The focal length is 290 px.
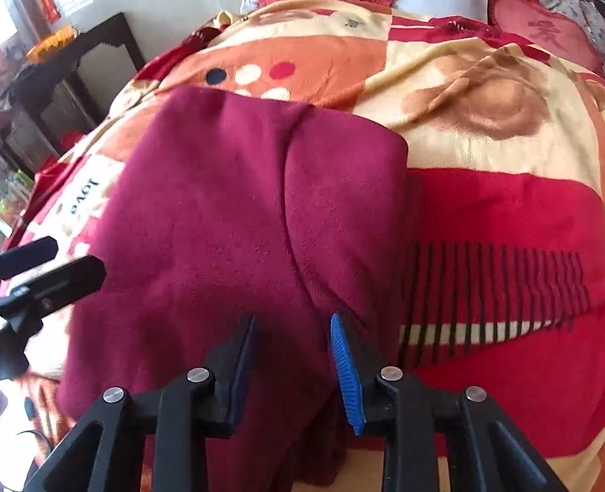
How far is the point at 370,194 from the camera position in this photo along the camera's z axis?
14.2 centimetres

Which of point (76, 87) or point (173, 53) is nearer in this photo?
point (173, 53)

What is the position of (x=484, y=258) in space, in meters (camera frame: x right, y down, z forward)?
(0.119, 0.008, 0.160)

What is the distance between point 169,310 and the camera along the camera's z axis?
12.7cm

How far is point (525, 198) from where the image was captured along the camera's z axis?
17.0 cm

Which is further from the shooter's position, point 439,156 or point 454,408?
point 439,156

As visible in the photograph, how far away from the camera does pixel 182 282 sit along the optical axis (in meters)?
0.134

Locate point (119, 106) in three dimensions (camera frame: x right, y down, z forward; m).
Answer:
(-0.326, -0.252, 0.390)

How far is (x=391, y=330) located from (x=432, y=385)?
0.133 ft

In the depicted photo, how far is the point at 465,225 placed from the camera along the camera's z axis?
0.571 feet

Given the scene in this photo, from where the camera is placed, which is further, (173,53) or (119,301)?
(173,53)

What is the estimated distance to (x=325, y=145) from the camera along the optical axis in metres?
0.164

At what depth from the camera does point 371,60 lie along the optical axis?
0.837 feet

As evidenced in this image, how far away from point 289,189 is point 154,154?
10.5 cm

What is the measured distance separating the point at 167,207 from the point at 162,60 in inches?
15.64

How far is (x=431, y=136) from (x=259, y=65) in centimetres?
23.0

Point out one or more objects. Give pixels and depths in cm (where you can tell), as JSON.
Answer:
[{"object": "garment", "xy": [224, 233], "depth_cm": 14.3}, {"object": "dark wooden table", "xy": [72, 63]}]

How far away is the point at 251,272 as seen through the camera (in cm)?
13.4
